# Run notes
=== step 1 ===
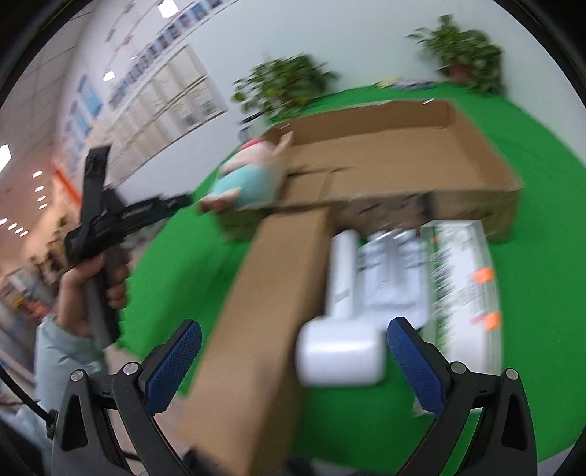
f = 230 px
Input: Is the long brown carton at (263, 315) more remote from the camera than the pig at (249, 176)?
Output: no
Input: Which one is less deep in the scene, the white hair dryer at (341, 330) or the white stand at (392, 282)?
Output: the white hair dryer
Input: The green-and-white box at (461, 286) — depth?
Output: 14.8 centimeters
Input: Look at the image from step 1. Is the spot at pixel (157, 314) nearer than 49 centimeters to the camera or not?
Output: yes
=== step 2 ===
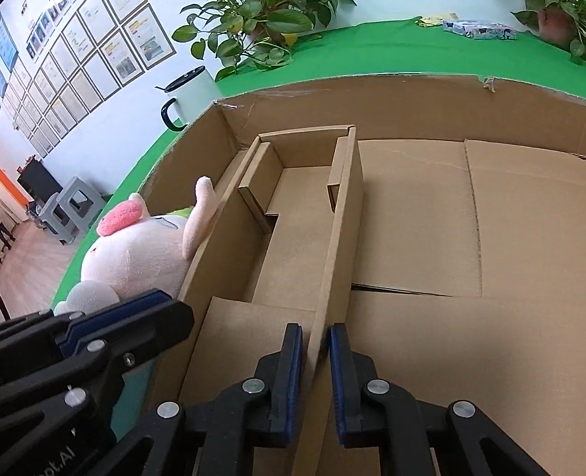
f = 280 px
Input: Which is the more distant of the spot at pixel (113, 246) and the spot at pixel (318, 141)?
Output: the spot at pixel (318, 141)
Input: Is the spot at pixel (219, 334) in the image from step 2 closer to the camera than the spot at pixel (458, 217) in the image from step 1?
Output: yes
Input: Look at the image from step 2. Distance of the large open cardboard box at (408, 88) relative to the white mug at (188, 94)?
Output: 32.9 centimeters
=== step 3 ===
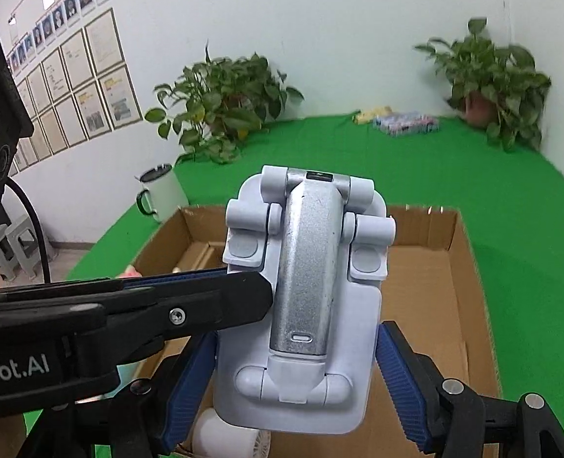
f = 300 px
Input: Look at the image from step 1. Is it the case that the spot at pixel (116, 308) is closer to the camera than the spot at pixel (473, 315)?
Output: no
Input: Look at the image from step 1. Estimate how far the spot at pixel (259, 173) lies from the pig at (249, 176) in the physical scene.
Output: 1.8 centimeters
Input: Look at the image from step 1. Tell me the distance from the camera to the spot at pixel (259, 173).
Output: 32.2 centimeters
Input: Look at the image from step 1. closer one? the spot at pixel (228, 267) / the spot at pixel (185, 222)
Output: the spot at pixel (228, 267)
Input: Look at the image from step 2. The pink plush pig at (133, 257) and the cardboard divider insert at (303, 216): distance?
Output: 11.0 centimeters
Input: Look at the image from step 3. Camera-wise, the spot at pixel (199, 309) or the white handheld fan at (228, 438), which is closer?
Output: the spot at pixel (199, 309)
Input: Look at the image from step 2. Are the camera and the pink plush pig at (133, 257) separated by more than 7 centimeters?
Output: yes
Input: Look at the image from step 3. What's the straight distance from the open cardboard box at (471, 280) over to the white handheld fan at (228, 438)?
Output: 30.1 centimeters
